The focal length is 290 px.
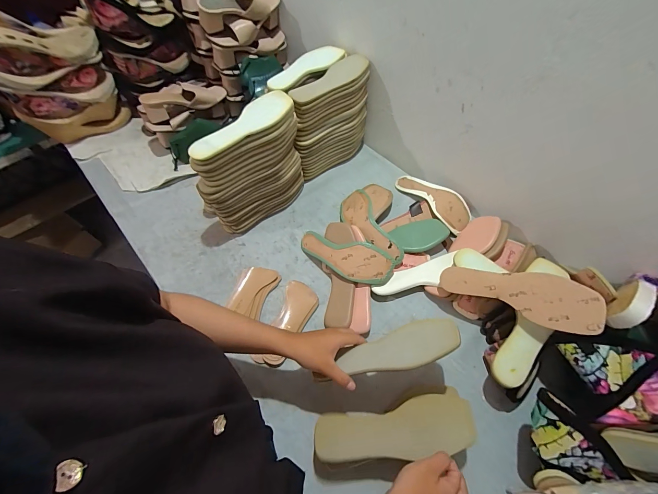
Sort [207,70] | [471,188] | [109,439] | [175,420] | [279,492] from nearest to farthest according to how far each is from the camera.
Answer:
[109,439]
[175,420]
[279,492]
[471,188]
[207,70]

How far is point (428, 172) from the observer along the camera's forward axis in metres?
0.79

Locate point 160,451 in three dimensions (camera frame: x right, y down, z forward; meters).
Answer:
(-0.115, 0.140, 0.200)

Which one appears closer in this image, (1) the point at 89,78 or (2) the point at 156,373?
(2) the point at 156,373

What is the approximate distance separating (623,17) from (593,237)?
35.5cm

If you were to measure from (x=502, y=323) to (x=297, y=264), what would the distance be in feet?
1.45

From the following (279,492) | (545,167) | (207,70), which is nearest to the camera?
(279,492)

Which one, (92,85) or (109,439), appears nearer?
(109,439)

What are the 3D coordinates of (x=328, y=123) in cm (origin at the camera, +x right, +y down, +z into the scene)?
(0.0, -31.2, 73.7)

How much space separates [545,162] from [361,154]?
0.49m

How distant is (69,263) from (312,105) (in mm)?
580

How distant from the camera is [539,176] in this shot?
0.57 meters

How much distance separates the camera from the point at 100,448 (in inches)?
6.95

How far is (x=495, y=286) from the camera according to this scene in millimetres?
527

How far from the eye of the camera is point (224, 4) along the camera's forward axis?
0.77m

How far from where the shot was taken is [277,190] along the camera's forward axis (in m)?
0.72

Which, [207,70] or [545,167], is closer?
[545,167]

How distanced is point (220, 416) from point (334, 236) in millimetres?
452

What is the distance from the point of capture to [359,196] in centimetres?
73.0

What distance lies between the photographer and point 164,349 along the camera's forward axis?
0.26 metres

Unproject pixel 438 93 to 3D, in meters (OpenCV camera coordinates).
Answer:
(0.243, -0.342, 0.647)

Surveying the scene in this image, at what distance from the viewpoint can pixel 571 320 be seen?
44.7 cm

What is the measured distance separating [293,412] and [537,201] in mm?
636
